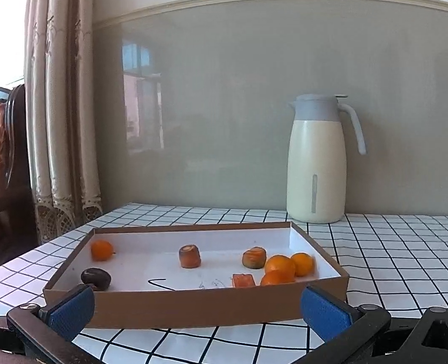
What's the spatial distance between the checked cloth at (388, 257) and the surface at (34, 160) in millimeters? Approx. 856 millimetres
So how far is the surface at (308, 41) from the surface at (109, 25) in millimeters? Approx. 566 millimetres
Between the surface at (295, 27) and the checked cloth at (388, 257), which is at greater depth? The surface at (295, 27)
Tell me: the surface at (295, 145) or the surface at (19, 31), which is nearer the camera? The surface at (295, 145)
Which is nearer in depth, the surface at (109, 25) or the surface at (383, 11)? The surface at (383, 11)
